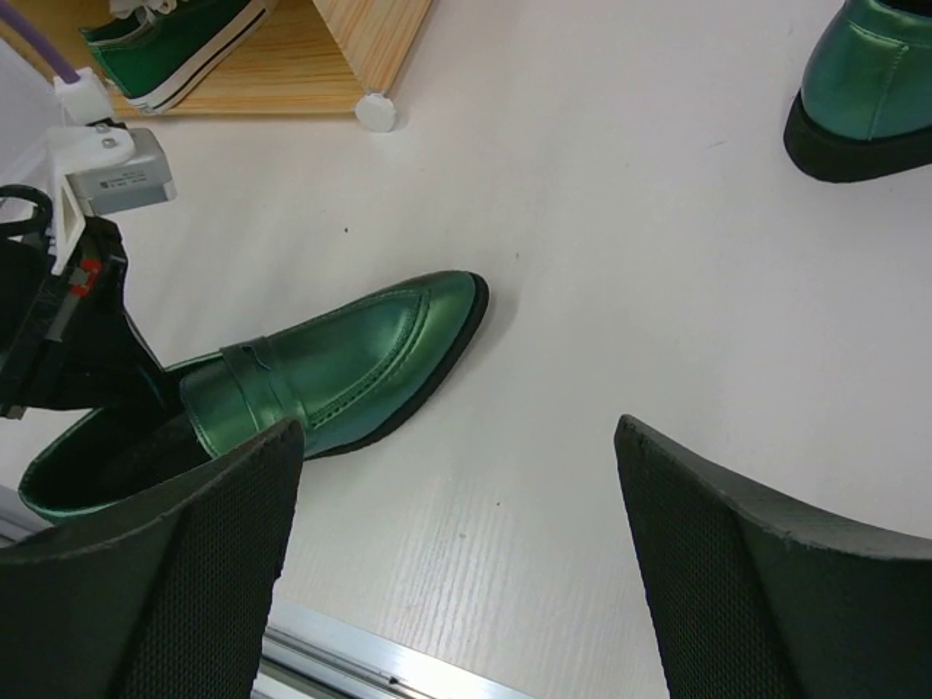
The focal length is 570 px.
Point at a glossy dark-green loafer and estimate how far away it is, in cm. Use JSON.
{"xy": [354, 370], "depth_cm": 34.0}
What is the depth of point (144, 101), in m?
0.596
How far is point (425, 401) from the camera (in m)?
0.383
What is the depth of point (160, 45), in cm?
58.0
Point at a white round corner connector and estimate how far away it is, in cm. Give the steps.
Position in the image: (376, 112)
Endpoints: (362, 97), (393, 128)
Apparent size = sqrt((393 - 362)^2 + (128 - 97)^2) = 44 px
Real size ≈ 3.6 cm
Distance from the camera = focal length * real size / apparent size = 570 * 3.6 / 44 = 46.6 cm
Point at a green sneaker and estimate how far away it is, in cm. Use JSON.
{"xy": [156, 54], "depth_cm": 58.2}
